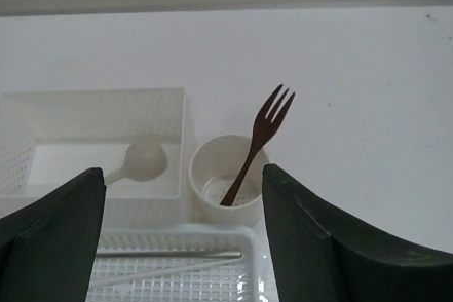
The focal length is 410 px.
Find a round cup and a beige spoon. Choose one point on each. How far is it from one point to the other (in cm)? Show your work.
Round cup: at (221, 172), depth: about 44.3 cm
Beige spoon: at (139, 159), depth: about 46.1 cm
Offset in the image plane: about 9.3 cm
Depth offset = 46.1 - 44.3 = 1.8 cm
Distance = sqrt(offset in the image plane^2 + depth offset^2) = sqrt(9.3^2 + 1.8^2) = 9.5 cm
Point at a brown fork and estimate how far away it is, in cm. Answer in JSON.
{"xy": [261, 141], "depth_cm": 37.2}
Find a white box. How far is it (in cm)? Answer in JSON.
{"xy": [10, 154], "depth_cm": 44.1}
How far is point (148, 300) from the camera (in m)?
0.393
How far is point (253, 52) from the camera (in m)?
0.552
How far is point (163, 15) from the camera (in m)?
0.607
